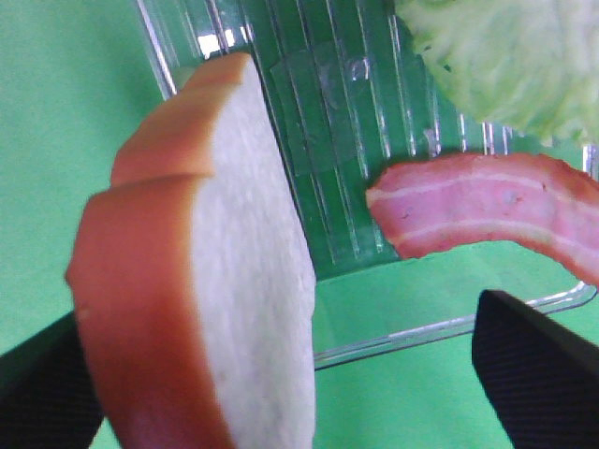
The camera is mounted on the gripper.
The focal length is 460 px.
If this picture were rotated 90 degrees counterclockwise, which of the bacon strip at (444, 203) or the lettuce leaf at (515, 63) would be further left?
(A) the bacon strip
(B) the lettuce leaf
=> B
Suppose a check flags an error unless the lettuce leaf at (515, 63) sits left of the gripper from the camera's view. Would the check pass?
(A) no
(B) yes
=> A
